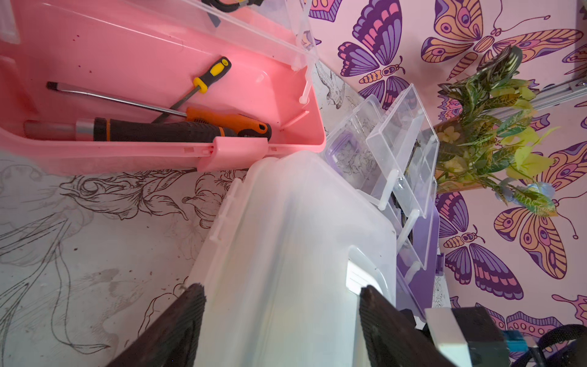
<question>How much does the wrist need to advance for the fingertips to be even with the pink rectangular plastic toolbox @ (117,49)? Answer in centimeters. Tell me briefly.</question>
<answer>16.7 cm forward.</answer>
<question>How much does the wrist need to advance for the fingertips to be even with the black-and-yellow handle @ (202,82)? Answer in centimeters. Tell me briefly.</question>
<answer>19.5 cm forward.</answer>
<question>distance left right from fingers to the black-and-yellow handle @ (202,82)? Answer in centimeters. Tell me briefly.</question>
<answer>About 9.3 cm to the left, I think.</answer>
<question>how much do i slide the jaws over and up or down so they're lined up on the pink rectangular plastic toolbox @ (117,49)
Answer in centimeters. Answer in a sentence.</question>
<answer>I'd say 16.1 cm to the left and 10.4 cm up.</answer>
